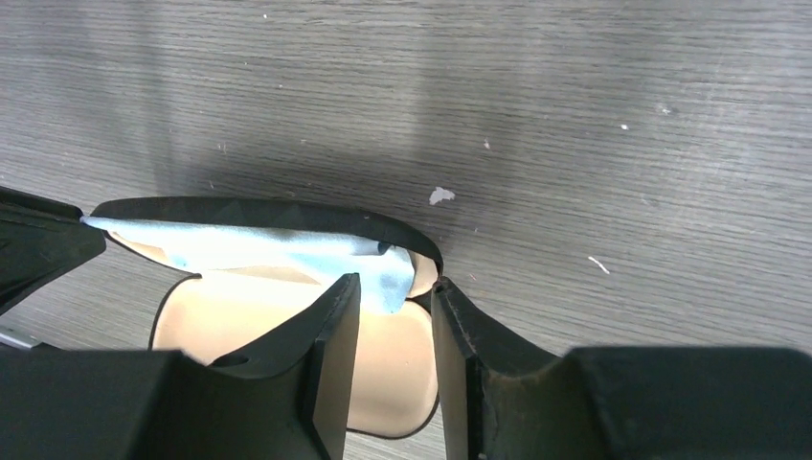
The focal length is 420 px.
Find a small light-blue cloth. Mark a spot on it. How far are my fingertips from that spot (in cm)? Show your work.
Where the fingertips would meet: at (392, 285), depth ≈ 14.9 cm
Small light-blue cloth: at (204, 248), depth ≈ 17.7 cm
Forward = object depth - fingertip depth = 17.7 - 14.9 = 2.8 cm
Right of the fingertips ≈ -8.1 cm
Down from the fingertips ≈ -1.2 cm
Straight-line distance = sqrt(forward^2 + right^2 + down^2) = sqrt(2.8^2 + (-8.1)^2 + (-1.2)^2) = 8.7 cm
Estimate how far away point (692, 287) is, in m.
0.146
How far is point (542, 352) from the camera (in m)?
0.081
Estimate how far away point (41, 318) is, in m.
0.324
